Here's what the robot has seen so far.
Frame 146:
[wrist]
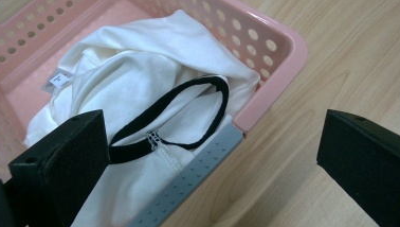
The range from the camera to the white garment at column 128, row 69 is 170 mm.
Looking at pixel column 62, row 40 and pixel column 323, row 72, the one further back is pixel column 62, row 40.
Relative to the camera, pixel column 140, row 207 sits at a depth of 134 mm.
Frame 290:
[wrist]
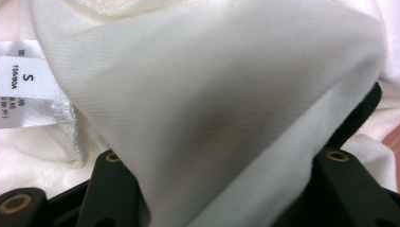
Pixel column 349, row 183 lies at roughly 64 mm from the camera.
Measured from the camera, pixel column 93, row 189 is 61 mm away.
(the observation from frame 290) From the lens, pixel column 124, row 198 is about 59 mm away.
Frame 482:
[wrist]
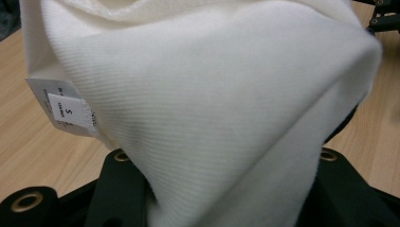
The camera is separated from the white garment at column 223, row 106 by 52 mm.
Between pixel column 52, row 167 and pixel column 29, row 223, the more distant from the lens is pixel column 52, row 167.
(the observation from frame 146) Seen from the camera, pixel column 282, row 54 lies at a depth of 149 mm.
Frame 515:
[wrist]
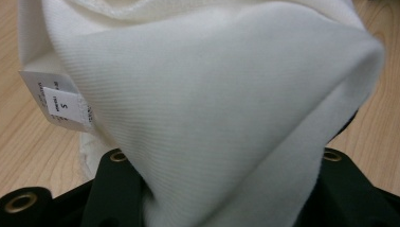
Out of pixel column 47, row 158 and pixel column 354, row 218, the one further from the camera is pixel column 47, row 158.
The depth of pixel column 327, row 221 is 61 mm.
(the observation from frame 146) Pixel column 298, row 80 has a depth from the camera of 214 mm.
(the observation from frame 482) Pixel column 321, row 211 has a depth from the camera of 64 mm.
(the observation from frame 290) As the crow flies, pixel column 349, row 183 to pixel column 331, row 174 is 5 mm.
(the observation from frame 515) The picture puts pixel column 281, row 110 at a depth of 52 mm.
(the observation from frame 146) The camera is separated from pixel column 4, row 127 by 219 mm.
